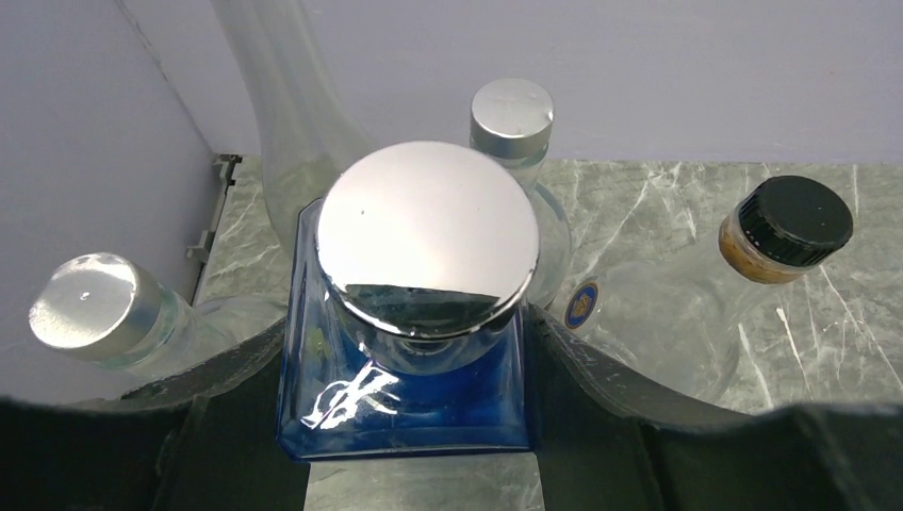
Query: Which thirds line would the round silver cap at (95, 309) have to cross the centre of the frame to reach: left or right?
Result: Right.
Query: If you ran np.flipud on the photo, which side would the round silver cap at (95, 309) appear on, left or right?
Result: Left.
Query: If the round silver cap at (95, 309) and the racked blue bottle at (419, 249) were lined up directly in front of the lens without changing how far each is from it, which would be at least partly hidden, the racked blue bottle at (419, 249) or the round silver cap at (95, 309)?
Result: The round silver cap.
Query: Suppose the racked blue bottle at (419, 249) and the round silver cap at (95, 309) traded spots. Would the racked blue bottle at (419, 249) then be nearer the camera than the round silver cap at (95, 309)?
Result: No.
